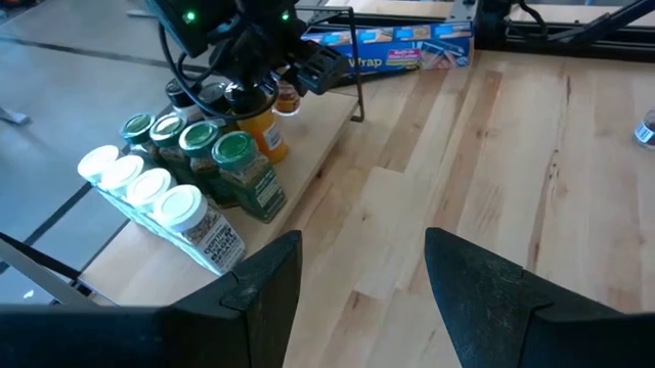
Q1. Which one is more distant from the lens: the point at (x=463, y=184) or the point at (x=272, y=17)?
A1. The point at (x=463, y=184).

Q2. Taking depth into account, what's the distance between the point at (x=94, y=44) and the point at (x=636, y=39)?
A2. 383.3 cm.

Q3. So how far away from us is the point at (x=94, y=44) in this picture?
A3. 304.6 cm.

